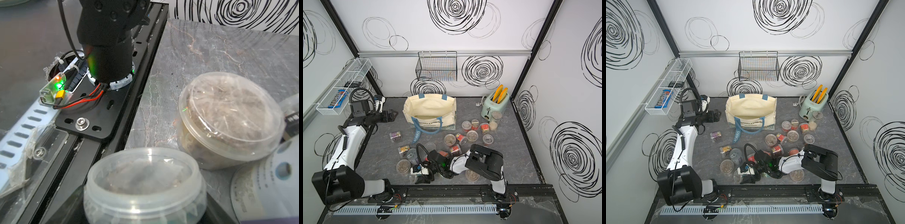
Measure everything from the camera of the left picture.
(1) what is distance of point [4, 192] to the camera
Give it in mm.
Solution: 124 mm
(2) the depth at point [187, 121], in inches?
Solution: 4.7 in
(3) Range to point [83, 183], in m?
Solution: 0.138 m
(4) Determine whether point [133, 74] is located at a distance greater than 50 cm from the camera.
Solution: no
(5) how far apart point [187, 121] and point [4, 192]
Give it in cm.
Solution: 17.4 cm
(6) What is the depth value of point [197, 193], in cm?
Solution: 7.2 cm
